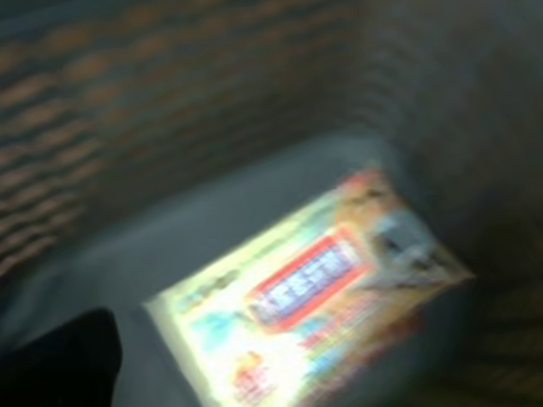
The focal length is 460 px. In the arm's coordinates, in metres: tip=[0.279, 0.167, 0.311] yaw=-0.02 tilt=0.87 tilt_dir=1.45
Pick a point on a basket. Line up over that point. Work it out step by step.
Basket: at (94, 86)
Spot straight below the gripper: (294, 363)
Offset right in the picture ≈ -0.115 m
Offset up in the picture ≈ 0.129 m
Picture right, in the arm's axes = (cos(yaw), sin(yaw)) = (cos(-0.02), sin(-0.02)) = (1.000, -0.020)
Picture up, in the arm's axes = (-sin(yaw), cos(yaw)) = (0.020, 1.000)
Move = offset right × picture right + offset up × picture up = -0.115 × (1.000, -0.020) + 0.129 × (0.020, 1.000) = (-0.112, 0.131) m
Target = tip + move = (0.279, 0.167) + (-0.112, 0.131) = (0.167, 0.298) m
Distance to move = √((-0.112)² + 0.131²) = 0.172 m
Lined up to begin with (within 0.02 m)? 0.172 ≥ 0.02, so no
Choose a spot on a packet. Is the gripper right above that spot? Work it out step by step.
Packet: at (306, 289)
Spot straight below the gripper: (294, 363)
Offset right in the picture ≈ 0.007 m
Offset up in the picture ≈ 0.053 m
Picture right, in the arm's axes = (cos(yaw), sin(yaw)) = (cos(-0.02), sin(-0.02)) = (1.000, -0.020)
Picture up, in the arm's axes = (-sin(yaw), cos(yaw)) = (0.020, 1.000)
Move = offset right × picture right + offset up × picture up = 0.007 × (1.000, -0.020) + 0.053 × (0.020, 1.000) = (0.008, 0.053) m
Target = tip + move = (0.279, 0.167) + (0.008, 0.053) = (0.287, 0.220) m
Distance to move = √(0.008² + 0.053²) = 0.054 m
Lined up (within 0.02 m)? 0.054 ≥ 0.02, so no
